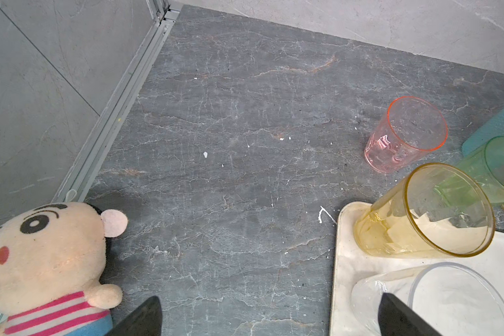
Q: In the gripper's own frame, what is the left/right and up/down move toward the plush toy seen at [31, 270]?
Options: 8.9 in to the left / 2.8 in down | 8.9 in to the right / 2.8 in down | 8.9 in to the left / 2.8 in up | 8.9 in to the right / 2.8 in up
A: 8.9 in to the left / 2.8 in down
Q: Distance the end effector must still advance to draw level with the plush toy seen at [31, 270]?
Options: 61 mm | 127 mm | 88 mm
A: 88 mm
